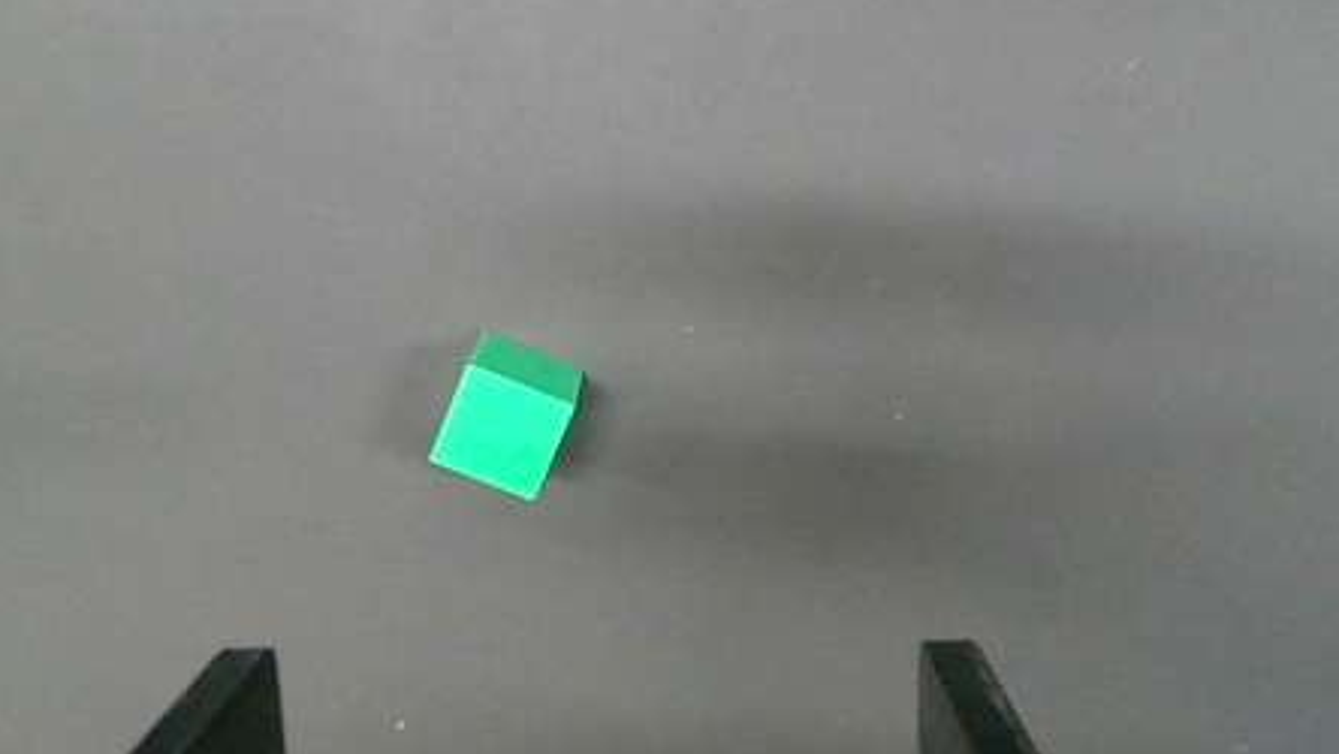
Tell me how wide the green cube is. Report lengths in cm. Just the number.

3.7

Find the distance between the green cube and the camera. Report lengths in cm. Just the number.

35.7

